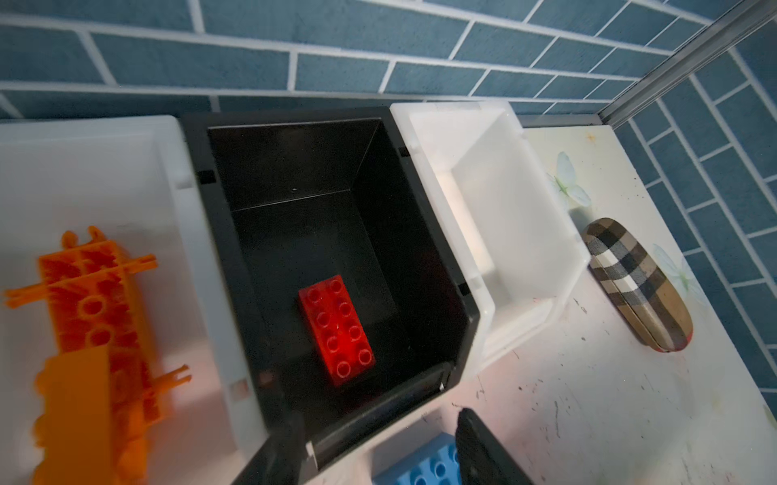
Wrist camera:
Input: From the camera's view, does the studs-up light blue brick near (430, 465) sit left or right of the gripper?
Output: right
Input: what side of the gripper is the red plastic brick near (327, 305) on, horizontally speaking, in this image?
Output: left
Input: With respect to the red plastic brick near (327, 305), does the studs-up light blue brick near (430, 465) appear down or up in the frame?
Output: down
